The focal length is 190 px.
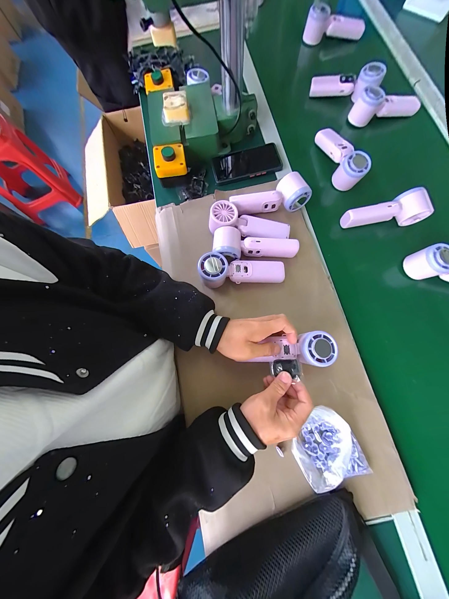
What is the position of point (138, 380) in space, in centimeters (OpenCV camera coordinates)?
(-11.1, 10.4, 24.6)

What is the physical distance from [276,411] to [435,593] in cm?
36.1

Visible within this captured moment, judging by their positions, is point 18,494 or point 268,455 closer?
point 18,494

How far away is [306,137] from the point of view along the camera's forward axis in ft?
1.960

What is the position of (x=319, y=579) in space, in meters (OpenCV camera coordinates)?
(0.130, 0.380, 0.260)

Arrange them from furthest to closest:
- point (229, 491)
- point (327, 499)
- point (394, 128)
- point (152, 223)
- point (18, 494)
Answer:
point (152, 223)
point (394, 128)
point (327, 499)
point (229, 491)
point (18, 494)

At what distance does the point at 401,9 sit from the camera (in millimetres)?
581

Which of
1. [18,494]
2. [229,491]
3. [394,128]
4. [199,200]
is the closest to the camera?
[18,494]

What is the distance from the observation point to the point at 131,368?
0.774 ft

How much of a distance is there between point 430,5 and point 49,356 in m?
1.229

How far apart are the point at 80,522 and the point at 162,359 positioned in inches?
7.25

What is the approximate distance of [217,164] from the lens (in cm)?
49.3

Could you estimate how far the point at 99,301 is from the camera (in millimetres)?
255

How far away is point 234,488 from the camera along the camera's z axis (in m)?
0.249

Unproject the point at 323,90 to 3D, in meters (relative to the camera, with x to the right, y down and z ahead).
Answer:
(0.257, -0.539, 0.494)

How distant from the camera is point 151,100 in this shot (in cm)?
46.6

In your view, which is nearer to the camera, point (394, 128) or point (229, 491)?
point (229, 491)

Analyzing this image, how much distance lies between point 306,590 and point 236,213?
57.4cm

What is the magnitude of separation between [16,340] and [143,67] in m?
0.748

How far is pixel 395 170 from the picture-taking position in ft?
1.899

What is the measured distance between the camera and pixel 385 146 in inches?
21.06

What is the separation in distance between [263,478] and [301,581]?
0.110 meters

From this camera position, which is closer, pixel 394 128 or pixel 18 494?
pixel 18 494
